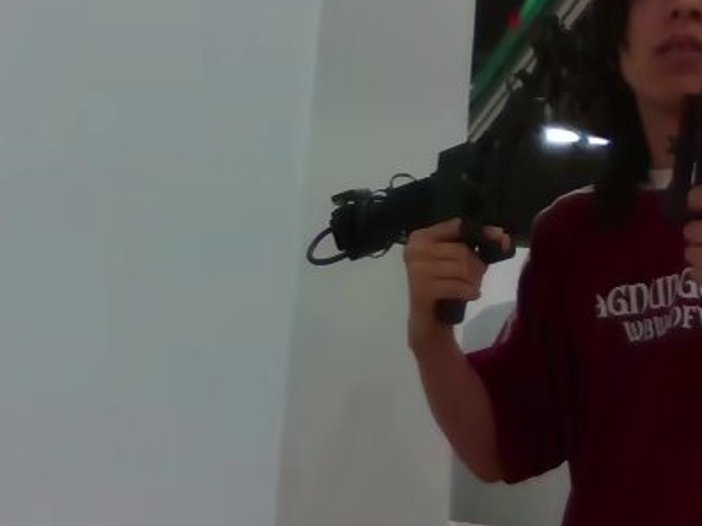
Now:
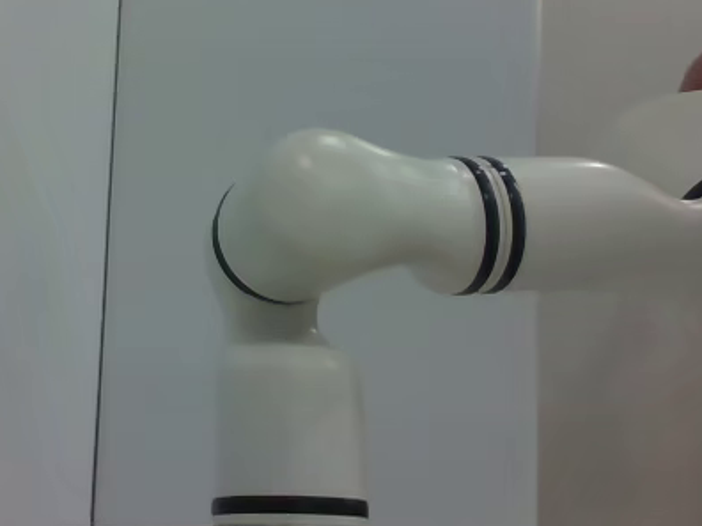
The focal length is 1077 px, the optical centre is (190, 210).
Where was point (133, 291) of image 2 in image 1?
out of view
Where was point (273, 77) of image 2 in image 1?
[0, 211]
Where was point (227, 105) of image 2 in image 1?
out of view
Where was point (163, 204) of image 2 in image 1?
out of view
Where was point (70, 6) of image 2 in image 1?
out of view
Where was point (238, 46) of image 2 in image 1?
out of view
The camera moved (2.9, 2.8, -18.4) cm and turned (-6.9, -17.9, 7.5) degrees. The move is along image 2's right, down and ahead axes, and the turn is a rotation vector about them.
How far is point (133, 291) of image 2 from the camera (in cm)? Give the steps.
Same point in image 1: out of view, so can't triangulate
Depth by eye ≈ 98.8 cm
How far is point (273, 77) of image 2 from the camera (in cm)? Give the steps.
Same point in image 1: (0, 211)
Lens distortion: small
Without the rotation = (0, 211) rotated by (6.9, 17.9, -7.5) degrees = (332, 83)
Shift in x = 332 - 273 = 59 px
Pixels from centre = 332 - 190 = 142 px
Depth = (focal length * move right - pixels from centre * move ahead) / shift = (1077 * 2.9 - 142 * (-18.4)) / 59 = (3123.3 - (-2612.8)) / 59 = 5736.1 / 59 = 97.2 cm
